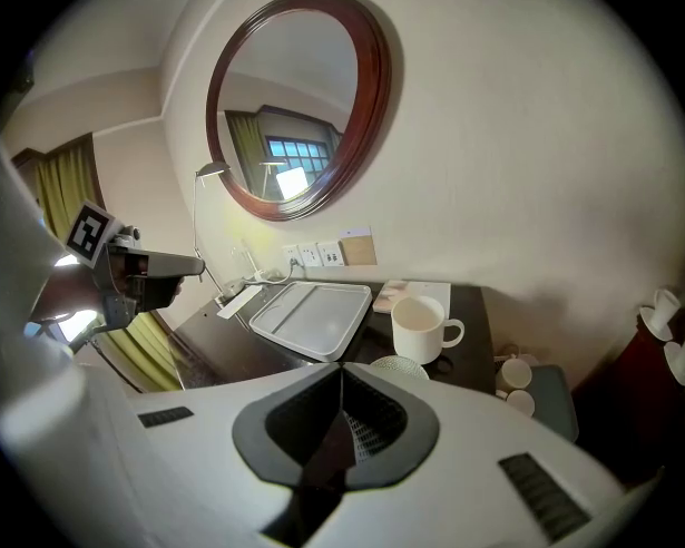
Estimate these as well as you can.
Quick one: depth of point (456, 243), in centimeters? 35.3 centimeters
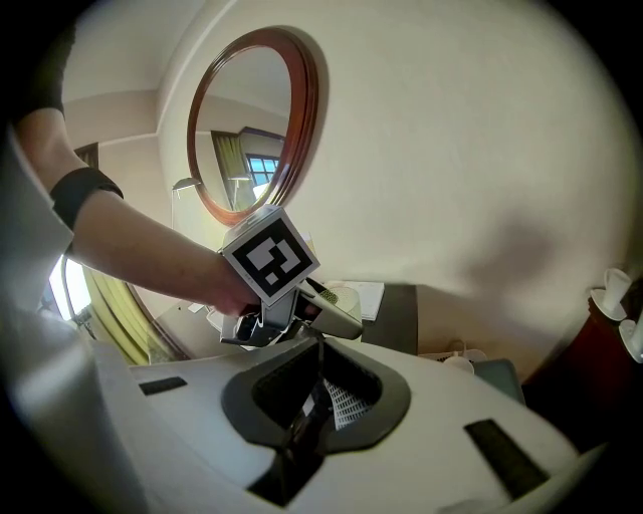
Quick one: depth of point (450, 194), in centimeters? 24.1 centimeters
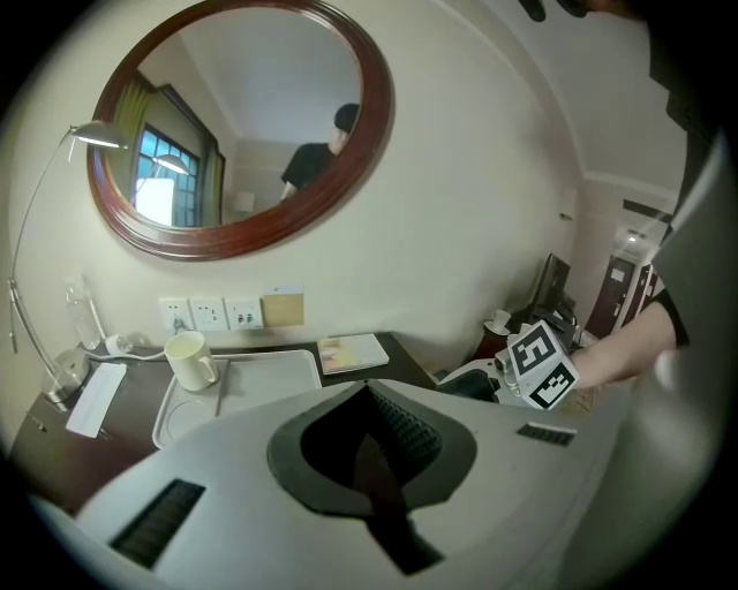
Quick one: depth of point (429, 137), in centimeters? 38.8 centimeters
